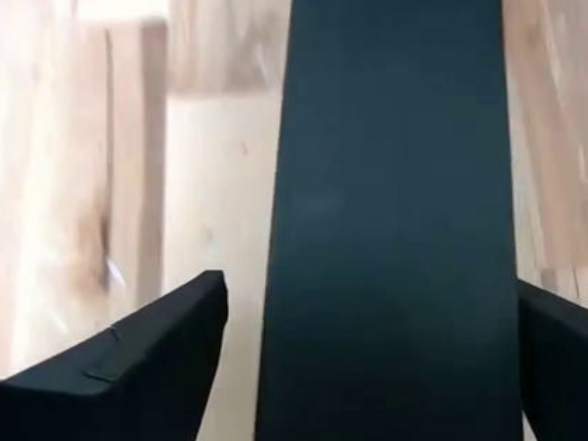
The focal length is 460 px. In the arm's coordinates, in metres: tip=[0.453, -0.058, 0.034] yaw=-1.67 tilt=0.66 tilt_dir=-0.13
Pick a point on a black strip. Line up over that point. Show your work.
Black strip: pixel (389, 381)
Where the gripper would land: (364, 297)
Error right in the image ~ 0.002 m
Error up in the image ~ -0.018 m
Image right, in the arm's axes = (cos(yaw), sin(yaw)) = (cos(-1.67), sin(-1.67)) = (-0.099, -0.995)
Image up, in the arm's axes = (-sin(yaw), cos(yaw)) = (0.995, -0.099)
Move = error right * image right + error up * image up = 0.002 * (-0.099, -0.995) + (-0.018) * (0.995, -0.099) = (-0.018, 0.000) m
Target = tip + move = (0.453, -0.058) + (-0.018, 0.000) = (0.435, -0.058) m
Length of the move = sqrt((-0.018)**2 + 0.000**2) = 0.018 m
Lined up to begin with (within 0.02 m)? 0.018 < 0.02, so yes
